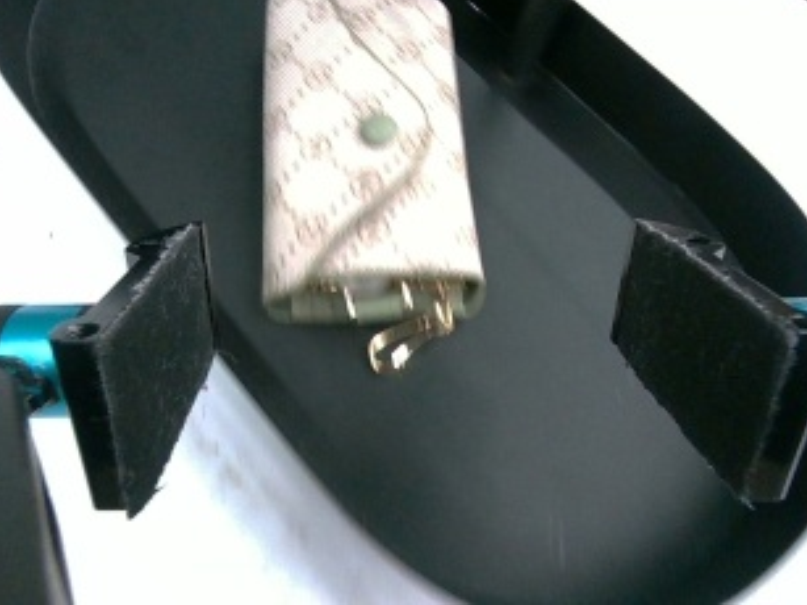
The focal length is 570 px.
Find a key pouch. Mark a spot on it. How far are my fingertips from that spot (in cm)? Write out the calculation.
Where the fingertips would meet: at (415, 322), depth: about 11.2 cm
Key pouch: at (366, 159), depth: about 15.2 cm
Forward = object depth - fingertip depth = 15.2 - 11.2 = 4.0 cm
Right of the fingertips: about -1.0 cm
Down from the fingertips: about -4.1 cm
Distance = sqrt(forward^2 + right^2 + down^2) = sqrt(4.0^2 + (-1.0)^2 + (-4.1)^2) = 5.8 cm
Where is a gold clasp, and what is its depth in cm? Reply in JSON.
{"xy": [408, 338], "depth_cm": 16.8}
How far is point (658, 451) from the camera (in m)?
0.161
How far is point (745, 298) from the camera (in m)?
0.078
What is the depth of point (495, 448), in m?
0.159
